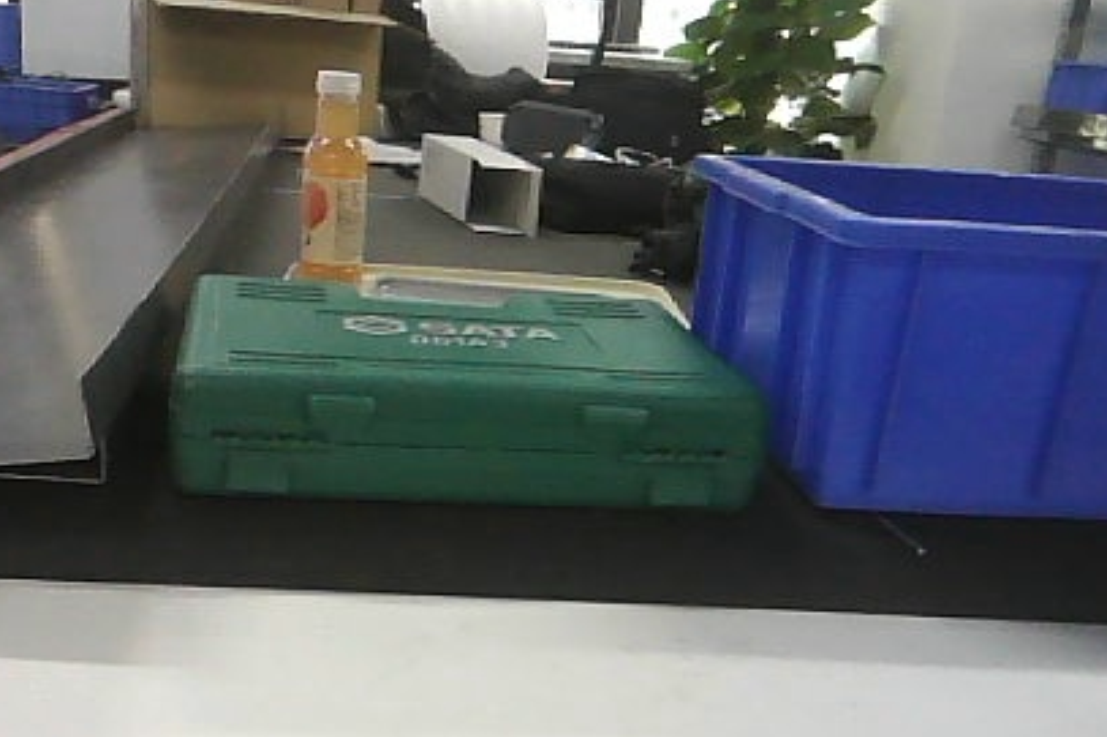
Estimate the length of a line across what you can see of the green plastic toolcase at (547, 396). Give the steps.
True size: about 33.2 cm
Endpoints: (175, 383), (760, 404)
Size in pixels = sqrt((760 - 175)^2 + (404 - 383)^2) = 585 px
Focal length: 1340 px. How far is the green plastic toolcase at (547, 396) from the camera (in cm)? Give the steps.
Distance from the camera = focal length * true size / size in pixels = 1340 * 33.2 / 585 = 76.0 cm
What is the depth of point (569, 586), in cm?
76.2
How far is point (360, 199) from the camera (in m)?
1.290
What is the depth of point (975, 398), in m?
0.783
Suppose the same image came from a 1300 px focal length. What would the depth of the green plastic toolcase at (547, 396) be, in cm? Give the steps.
Distance from the camera = focal length * true size / size in pixels = 1300 * 33.2 / 585 = 73.8 cm
